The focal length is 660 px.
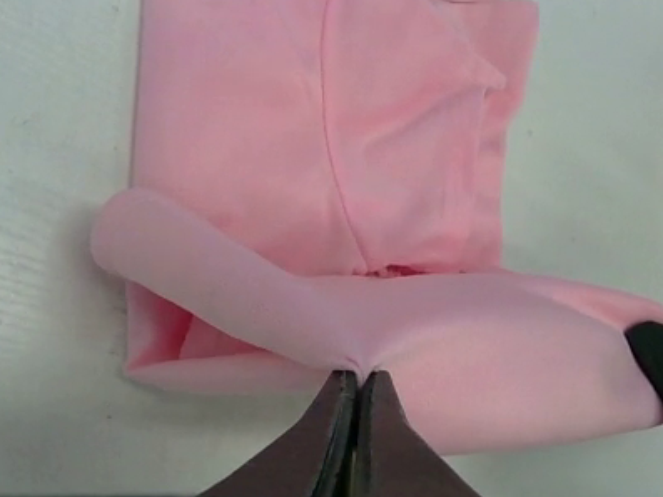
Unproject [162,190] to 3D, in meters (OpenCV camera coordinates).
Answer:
(-0.071, -0.024, 0.290)

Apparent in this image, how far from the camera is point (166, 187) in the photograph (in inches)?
11.44

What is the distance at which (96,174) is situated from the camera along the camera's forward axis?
279 mm

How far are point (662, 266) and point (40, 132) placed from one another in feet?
1.583

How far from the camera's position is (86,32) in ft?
0.926

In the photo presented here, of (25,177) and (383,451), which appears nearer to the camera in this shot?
(383,451)

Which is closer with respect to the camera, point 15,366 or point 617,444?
point 15,366

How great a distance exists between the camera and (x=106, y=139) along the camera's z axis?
283 millimetres

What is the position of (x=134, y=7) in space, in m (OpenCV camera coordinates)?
(-0.083, -0.101, 0.295)

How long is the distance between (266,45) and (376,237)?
0.350 ft

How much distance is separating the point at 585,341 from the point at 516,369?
0.047 meters

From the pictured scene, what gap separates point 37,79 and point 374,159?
0.523 ft

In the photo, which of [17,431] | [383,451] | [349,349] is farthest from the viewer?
[17,431]

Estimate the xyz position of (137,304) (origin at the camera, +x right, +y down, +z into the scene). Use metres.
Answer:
(-0.078, 0.023, 0.273)

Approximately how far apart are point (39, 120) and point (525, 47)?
0.973 feet

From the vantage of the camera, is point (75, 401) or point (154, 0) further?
point (154, 0)

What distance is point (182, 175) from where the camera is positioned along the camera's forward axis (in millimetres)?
295

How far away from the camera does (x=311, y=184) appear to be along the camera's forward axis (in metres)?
0.328

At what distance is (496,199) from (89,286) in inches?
9.72

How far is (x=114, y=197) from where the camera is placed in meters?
0.259

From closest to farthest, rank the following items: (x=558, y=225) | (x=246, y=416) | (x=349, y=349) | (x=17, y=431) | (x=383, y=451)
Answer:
(x=383, y=451), (x=349, y=349), (x=17, y=431), (x=246, y=416), (x=558, y=225)

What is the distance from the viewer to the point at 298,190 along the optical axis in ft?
1.062

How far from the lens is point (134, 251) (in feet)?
0.774
